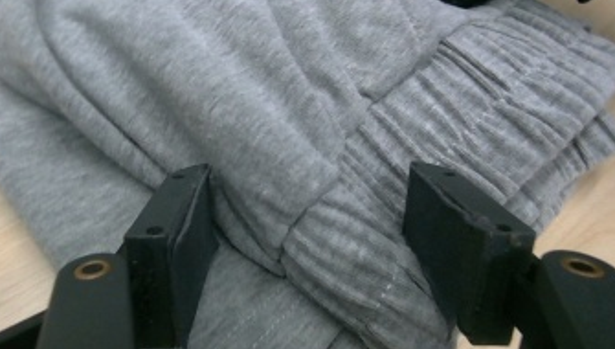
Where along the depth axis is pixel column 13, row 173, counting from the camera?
8.6 cm
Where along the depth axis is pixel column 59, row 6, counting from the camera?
9.6 cm
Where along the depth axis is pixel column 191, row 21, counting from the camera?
9.6 cm
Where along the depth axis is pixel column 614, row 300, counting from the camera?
6.0 cm
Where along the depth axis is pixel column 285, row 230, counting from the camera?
8.9 cm
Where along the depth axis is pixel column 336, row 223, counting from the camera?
9.0 cm
